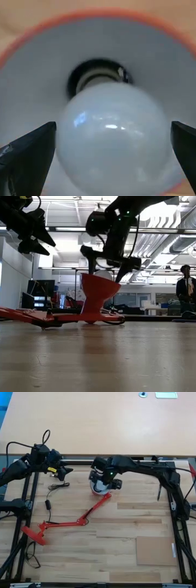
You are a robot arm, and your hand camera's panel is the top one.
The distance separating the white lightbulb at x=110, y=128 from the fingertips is 12 millimetres.
